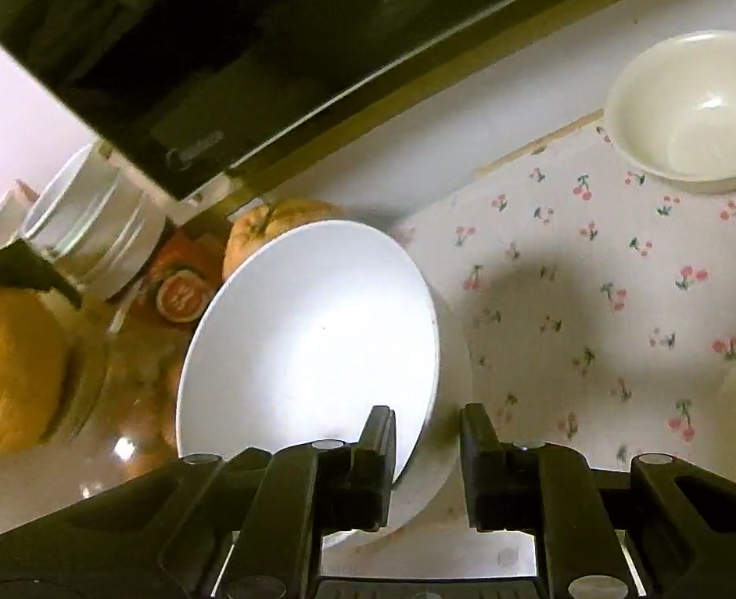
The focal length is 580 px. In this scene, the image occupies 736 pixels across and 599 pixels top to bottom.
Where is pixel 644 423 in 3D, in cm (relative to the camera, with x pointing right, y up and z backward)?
(12.5, -5.8, -24.1)

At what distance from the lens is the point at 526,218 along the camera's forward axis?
13.48 inches

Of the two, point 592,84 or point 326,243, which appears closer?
point 326,243

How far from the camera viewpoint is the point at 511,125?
36.5cm

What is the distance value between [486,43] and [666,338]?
0.657 ft

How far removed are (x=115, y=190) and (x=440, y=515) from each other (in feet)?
0.912

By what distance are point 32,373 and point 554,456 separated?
0.914 ft

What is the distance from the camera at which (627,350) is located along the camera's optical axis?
0.264 m

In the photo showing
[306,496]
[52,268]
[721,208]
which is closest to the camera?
[306,496]

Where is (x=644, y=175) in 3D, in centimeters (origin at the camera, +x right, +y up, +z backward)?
(16.1, 7.2, -30.8)

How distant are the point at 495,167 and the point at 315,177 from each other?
0.124m

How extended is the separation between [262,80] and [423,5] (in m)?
0.092

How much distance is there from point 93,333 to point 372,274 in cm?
22.2

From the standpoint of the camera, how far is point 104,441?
1.068 ft

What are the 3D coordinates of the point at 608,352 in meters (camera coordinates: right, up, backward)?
(0.118, -0.027, -0.270)

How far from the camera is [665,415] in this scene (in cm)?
23.6

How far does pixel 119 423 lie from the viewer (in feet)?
1.078

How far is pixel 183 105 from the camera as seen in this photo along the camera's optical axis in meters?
0.293

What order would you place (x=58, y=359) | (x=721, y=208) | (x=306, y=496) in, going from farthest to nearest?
(x=58, y=359) > (x=721, y=208) > (x=306, y=496)

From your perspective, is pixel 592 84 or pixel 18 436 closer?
pixel 18 436

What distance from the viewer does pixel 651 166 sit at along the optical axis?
10.72 inches

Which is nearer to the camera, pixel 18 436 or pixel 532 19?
pixel 18 436

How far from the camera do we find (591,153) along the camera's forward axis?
1.107 feet
